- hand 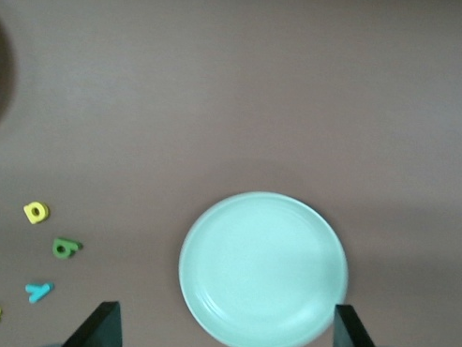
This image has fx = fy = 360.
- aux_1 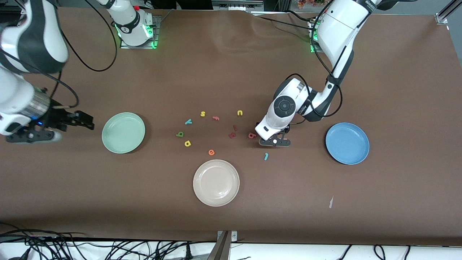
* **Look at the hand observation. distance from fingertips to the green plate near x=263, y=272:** 0.295 m
